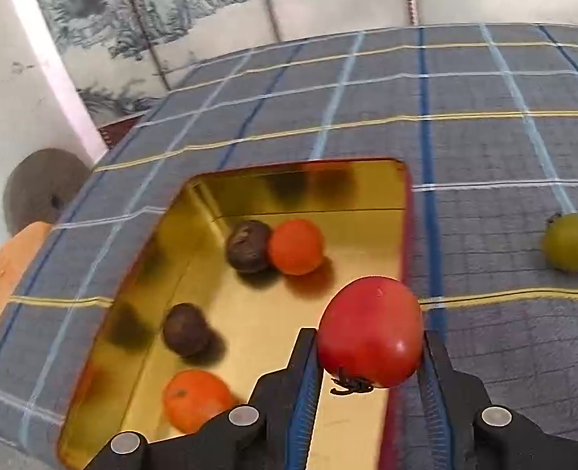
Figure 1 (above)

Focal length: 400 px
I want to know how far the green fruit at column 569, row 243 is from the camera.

0.190 m

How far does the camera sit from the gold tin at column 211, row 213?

0.331 m

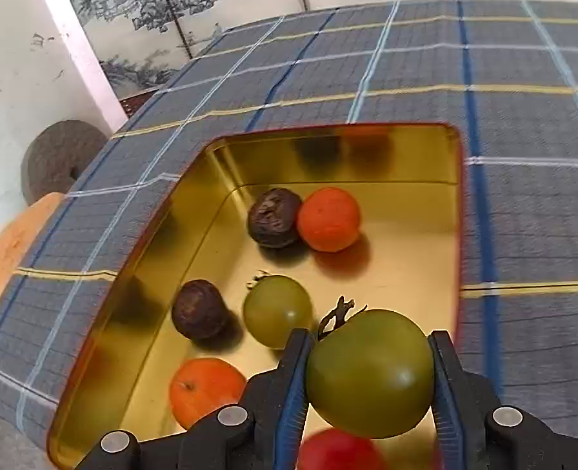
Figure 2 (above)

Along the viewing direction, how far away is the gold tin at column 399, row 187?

0.256 m

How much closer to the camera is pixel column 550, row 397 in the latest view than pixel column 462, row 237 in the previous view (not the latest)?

0.114 m

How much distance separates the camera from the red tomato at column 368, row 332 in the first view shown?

0.097 m

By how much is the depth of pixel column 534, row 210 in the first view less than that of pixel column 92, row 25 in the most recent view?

1.113 m

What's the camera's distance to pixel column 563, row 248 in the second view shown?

0.184 m

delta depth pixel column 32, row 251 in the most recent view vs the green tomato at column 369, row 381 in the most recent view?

0.283 m

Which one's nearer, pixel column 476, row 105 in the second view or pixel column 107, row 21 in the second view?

pixel column 476, row 105 in the second view

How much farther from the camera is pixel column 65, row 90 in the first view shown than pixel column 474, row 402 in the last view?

1.438 m

